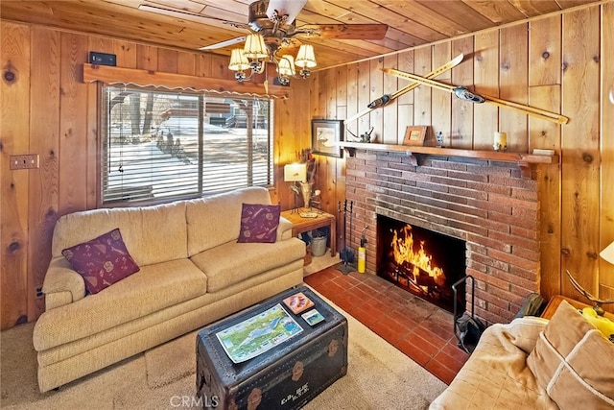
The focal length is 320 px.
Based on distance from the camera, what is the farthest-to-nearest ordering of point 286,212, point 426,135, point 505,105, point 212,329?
point 286,212 > point 426,135 > point 505,105 > point 212,329

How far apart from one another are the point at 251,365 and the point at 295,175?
270cm

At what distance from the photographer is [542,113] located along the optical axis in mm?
2320

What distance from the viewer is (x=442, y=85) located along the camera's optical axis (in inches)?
113

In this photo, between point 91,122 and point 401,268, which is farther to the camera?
point 401,268

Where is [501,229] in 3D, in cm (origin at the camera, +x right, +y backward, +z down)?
(154, -256, 19)

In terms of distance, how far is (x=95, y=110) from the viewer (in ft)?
9.66

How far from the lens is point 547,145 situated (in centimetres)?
233

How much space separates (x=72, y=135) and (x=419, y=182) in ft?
10.6

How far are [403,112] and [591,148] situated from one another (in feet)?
5.18

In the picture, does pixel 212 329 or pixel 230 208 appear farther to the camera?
pixel 230 208

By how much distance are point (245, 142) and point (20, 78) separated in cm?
212

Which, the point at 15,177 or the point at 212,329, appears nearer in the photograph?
the point at 212,329

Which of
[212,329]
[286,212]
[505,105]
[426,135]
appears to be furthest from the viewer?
[286,212]

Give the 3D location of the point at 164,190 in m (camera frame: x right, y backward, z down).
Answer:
(-1.53, -3.48, -0.15)

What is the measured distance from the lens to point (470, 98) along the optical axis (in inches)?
104

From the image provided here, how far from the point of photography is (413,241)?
11.1 ft

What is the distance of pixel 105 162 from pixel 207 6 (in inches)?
72.1

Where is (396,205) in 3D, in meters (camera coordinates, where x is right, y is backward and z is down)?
(0.95, -3.43, 0.00)

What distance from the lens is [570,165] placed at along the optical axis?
7.37 ft

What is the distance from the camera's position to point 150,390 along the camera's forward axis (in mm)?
2082

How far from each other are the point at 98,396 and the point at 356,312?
80.1 inches

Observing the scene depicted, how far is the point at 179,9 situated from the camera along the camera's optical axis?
2.15 metres
